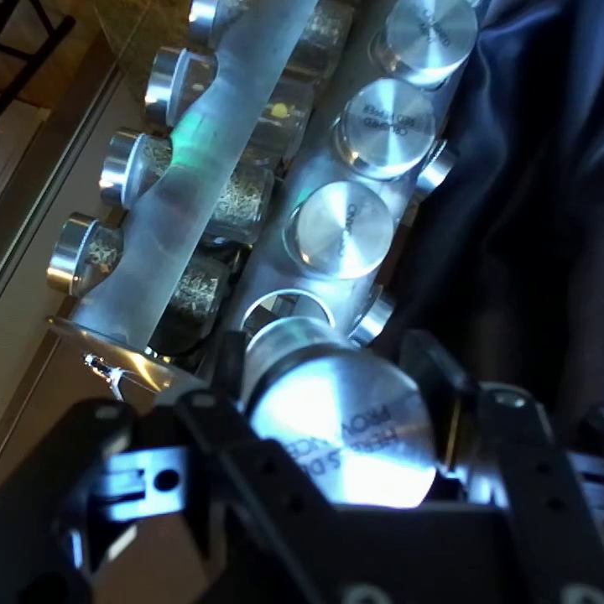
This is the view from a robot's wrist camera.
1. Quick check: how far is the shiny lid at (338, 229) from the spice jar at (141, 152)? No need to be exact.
12cm
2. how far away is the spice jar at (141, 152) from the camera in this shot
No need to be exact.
33cm
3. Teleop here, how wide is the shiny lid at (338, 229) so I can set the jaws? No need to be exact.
5cm
